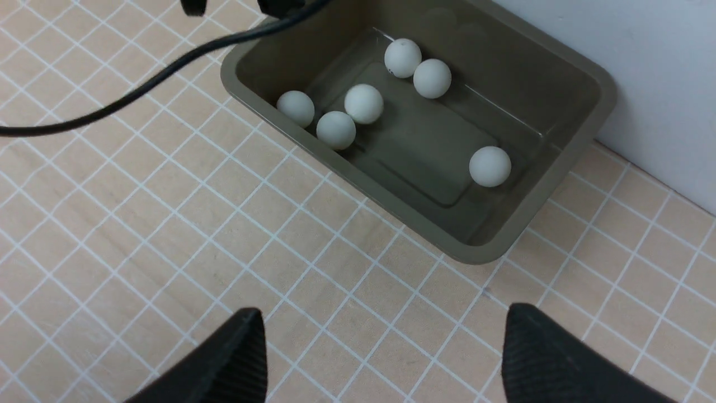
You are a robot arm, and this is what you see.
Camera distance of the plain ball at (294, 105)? Approx. 20.2 inches.
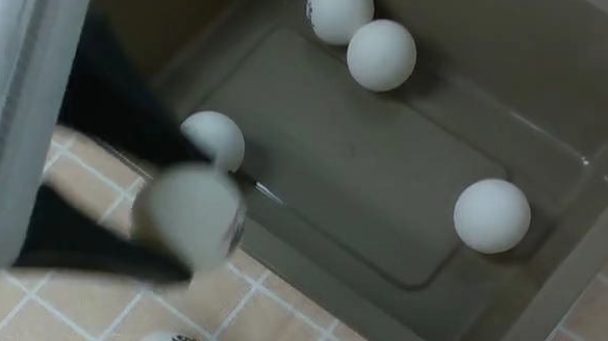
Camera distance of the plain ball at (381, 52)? Approx. 21.2 inches.
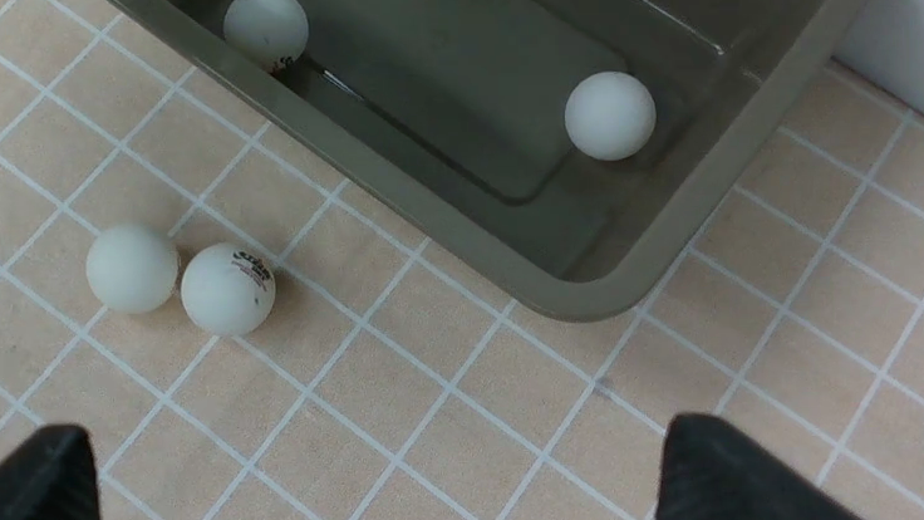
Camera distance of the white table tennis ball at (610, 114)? Approx. 20.1 inches.
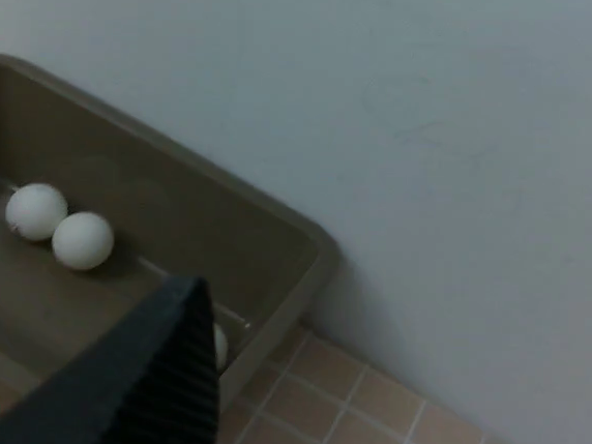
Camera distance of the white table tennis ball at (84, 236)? Approx. 25.4 inches.
